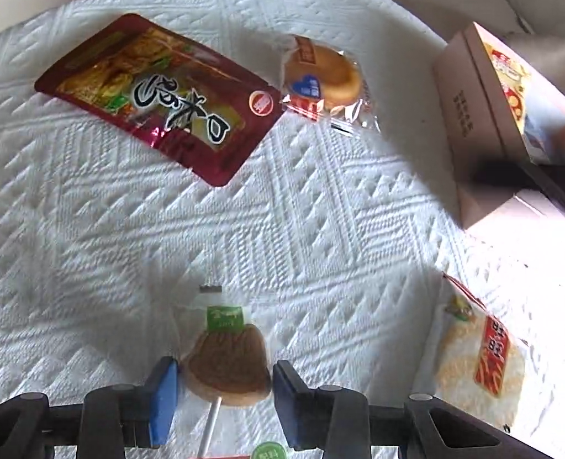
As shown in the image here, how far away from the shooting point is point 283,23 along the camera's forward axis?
0.304 m

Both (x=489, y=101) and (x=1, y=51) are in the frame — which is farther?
(x=489, y=101)

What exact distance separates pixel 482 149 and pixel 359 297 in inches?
6.15

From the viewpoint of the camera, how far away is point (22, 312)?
0.467 ft

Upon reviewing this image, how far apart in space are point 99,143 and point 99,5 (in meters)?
0.132

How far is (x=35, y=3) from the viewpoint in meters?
0.582

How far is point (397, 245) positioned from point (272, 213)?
0.260ft

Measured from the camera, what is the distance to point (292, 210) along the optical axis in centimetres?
21.9

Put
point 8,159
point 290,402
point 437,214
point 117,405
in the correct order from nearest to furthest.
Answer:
point 117,405 → point 290,402 → point 8,159 → point 437,214

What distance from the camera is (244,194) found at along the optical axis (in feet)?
0.694

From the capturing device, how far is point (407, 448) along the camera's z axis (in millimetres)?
82

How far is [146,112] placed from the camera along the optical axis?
0.197 metres

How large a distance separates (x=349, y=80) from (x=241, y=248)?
140 mm

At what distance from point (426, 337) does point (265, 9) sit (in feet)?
0.894

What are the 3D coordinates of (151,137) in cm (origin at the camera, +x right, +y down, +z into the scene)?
(-6.4, -4.7, 19.6)

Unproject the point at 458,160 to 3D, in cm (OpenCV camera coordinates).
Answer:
(13.8, -5.5, 30.0)

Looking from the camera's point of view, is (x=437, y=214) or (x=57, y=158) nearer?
(x=57, y=158)

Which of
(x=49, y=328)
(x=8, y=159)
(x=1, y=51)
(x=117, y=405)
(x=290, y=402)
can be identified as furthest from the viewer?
(x=1, y=51)

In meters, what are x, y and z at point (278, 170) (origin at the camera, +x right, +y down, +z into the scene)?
(-0.002, -0.032, 0.228)

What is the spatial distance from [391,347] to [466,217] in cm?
12.1

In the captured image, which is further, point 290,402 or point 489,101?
point 489,101

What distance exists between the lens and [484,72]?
0.291 metres

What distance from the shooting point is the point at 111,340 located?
0.153 metres
